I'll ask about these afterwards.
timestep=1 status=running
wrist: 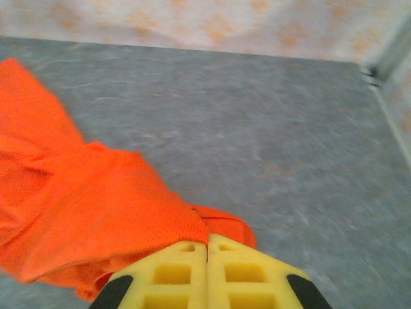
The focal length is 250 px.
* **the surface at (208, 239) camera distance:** 85 mm
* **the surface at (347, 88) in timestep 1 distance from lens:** 450 mm
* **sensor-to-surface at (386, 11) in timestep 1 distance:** 436 mm
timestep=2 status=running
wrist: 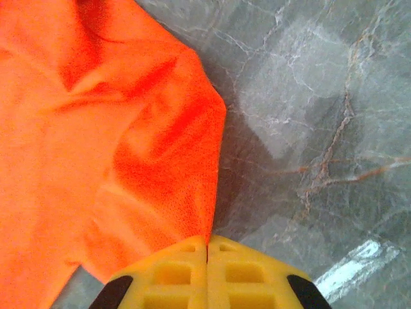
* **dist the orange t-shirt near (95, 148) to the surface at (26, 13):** 111 mm
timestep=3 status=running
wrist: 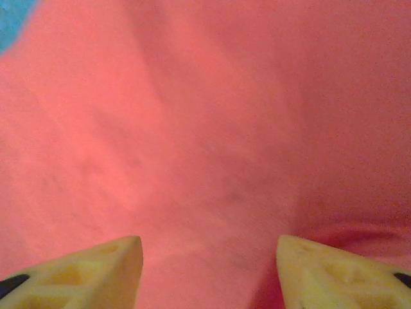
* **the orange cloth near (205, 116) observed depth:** 111 mm
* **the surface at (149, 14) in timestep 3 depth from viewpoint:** 115 mm
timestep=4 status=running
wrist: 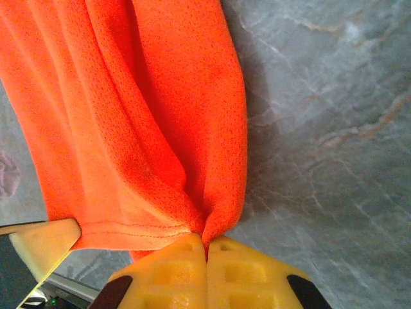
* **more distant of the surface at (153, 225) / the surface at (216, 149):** The surface at (153, 225)
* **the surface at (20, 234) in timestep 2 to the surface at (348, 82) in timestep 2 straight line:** 277 mm
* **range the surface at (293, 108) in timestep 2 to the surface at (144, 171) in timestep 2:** 92 mm
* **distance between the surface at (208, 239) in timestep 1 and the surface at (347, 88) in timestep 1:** 466 mm
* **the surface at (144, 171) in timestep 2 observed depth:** 152 mm
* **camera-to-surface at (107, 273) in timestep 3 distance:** 65 mm
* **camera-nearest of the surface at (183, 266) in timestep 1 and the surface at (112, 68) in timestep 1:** The surface at (183, 266) in timestep 1
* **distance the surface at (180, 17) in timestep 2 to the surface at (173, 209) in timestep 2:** 109 mm
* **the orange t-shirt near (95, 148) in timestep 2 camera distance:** 178 mm
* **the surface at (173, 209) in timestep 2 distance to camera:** 141 mm
